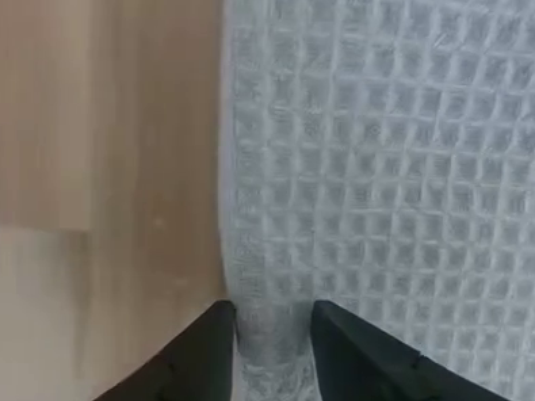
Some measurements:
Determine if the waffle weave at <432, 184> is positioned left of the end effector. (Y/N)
N
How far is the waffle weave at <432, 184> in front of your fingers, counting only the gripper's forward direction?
0.8 cm
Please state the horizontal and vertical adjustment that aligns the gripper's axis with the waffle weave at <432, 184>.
right by 3.8 cm, then up by 3.1 cm
